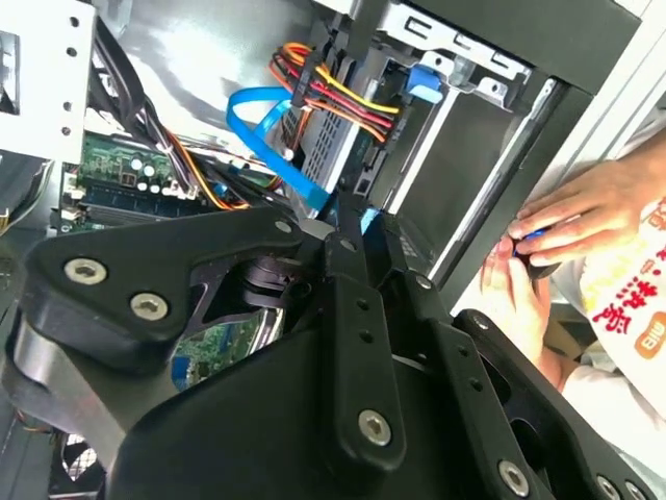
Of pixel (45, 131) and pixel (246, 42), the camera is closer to pixel (45, 131).
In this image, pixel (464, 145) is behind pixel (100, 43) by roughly 95 millimeters.
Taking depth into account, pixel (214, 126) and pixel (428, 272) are 207 millimeters apart.
